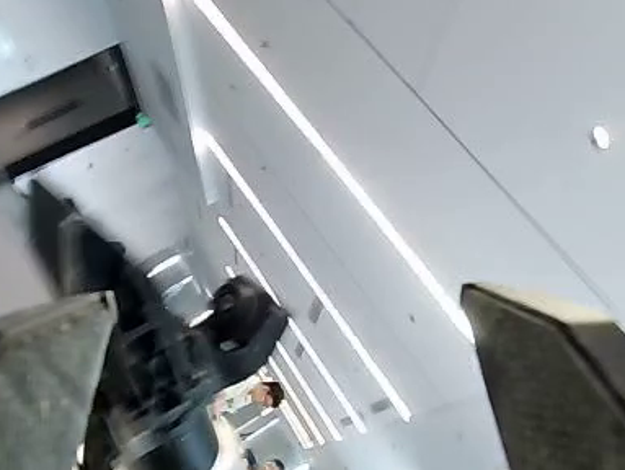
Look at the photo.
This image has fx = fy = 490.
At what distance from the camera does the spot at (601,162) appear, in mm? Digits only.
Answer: 2055
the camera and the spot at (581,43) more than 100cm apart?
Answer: Yes.
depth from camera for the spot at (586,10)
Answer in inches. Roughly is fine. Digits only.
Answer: 73
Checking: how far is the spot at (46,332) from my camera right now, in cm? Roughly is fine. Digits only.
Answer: 7
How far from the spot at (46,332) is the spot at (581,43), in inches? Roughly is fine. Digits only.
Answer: 86
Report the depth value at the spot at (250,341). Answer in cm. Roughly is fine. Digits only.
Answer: 25
